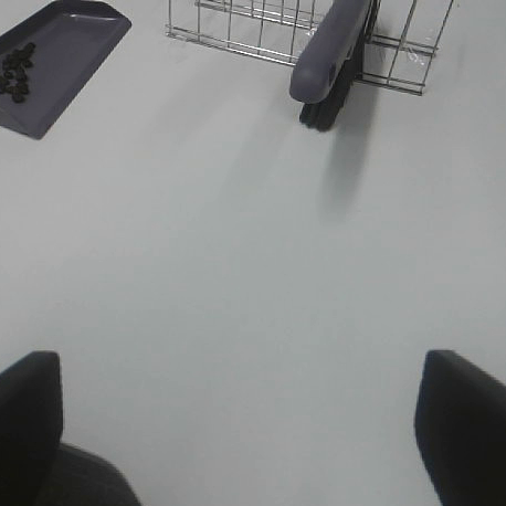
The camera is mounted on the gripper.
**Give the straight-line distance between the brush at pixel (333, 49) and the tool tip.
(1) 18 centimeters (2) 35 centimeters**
2

